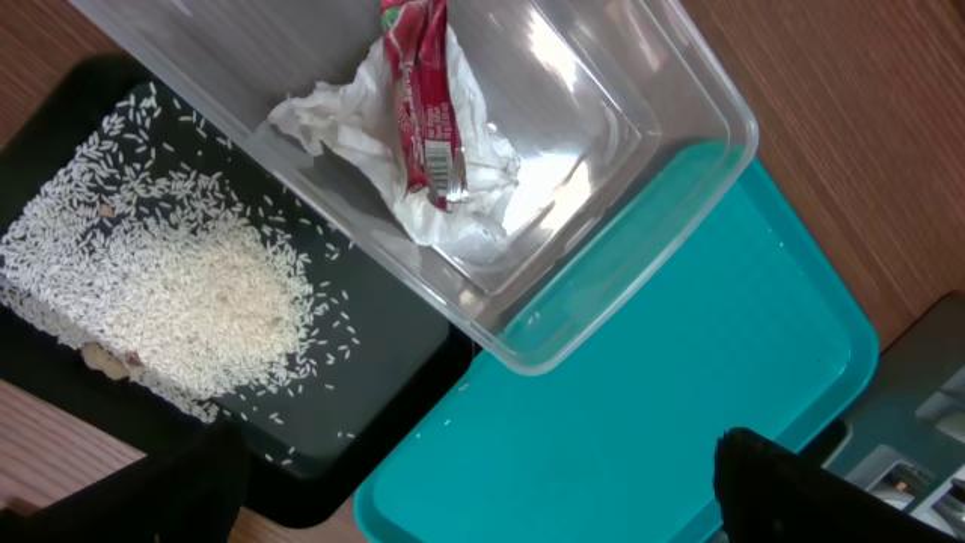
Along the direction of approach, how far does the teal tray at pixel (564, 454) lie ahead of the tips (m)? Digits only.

0.23

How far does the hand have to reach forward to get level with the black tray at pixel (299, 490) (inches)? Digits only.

7

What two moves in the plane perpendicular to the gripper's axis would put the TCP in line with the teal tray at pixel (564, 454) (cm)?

right: 7 / down: 25

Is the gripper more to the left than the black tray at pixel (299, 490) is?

no

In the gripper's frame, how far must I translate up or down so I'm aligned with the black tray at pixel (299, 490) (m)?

down: 0.23

